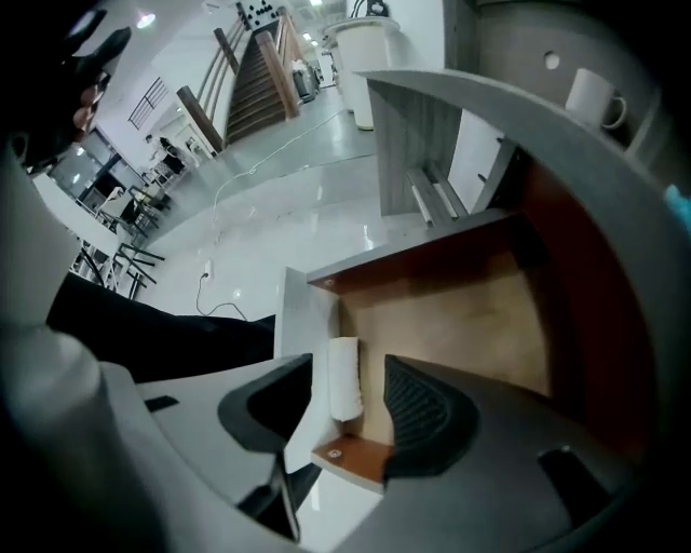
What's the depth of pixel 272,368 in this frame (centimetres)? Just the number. 6.9
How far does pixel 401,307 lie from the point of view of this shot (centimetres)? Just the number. 16.7
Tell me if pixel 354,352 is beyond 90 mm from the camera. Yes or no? Yes.
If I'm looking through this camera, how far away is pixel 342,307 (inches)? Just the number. 8.5
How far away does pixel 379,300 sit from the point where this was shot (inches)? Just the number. 7.3
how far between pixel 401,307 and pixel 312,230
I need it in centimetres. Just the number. 94.3
